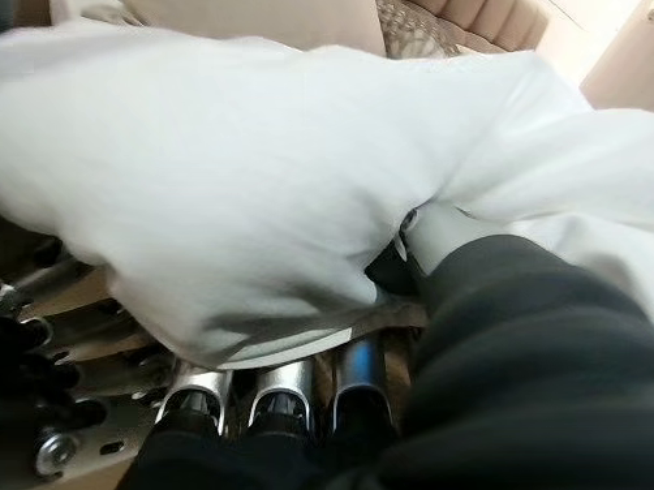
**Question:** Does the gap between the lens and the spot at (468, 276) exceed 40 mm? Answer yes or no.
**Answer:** Yes

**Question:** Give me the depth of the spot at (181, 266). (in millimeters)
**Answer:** About 69 mm

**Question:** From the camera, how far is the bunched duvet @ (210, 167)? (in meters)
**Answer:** About 0.068 m

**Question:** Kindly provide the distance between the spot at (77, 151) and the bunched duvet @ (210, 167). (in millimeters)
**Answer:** About 25 mm

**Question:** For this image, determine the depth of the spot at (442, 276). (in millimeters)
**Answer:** About 67 mm

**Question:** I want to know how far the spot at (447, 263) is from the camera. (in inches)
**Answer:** About 2.7 in

